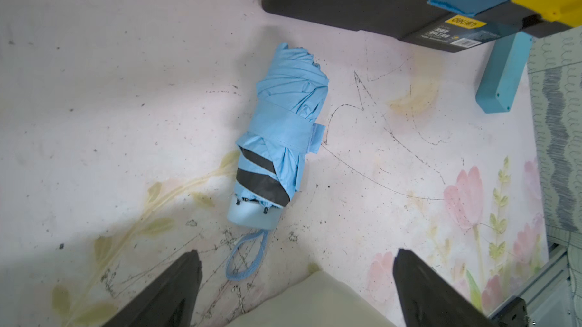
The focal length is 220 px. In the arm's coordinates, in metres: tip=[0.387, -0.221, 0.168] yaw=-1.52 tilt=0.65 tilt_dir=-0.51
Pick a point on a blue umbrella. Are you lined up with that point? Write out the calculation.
Blue umbrella: pixel (283, 134)
Going straight down, the gripper lands at: (251, 208)
Offset right in the image ≈ 0.025 m
Offset up in the image ≈ 0.064 m
Image right, in the arm's axes = (cos(yaw), sin(yaw)) = (cos(-1.52), sin(-1.52)) = (0.051, -0.999)
Image up, in the arm's axes = (-sin(yaw), cos(yaw)) = (0.999, 0.051)
Move = offset right × image right + offset up × image up = 0.025 × (0.051, -0.999) + 0.064 × (0.999, 0.051) = (0.065, -0.022) m
Target = tip + move = (0.387, -0.221) + (0.065, -0.022) = (0.452, -0.243) m
Distance to move = √(0.065² + (-0.022)²) = 0.069 m
Lined up (within 0.02 m)? 0.069 ≥ 0.02, so no
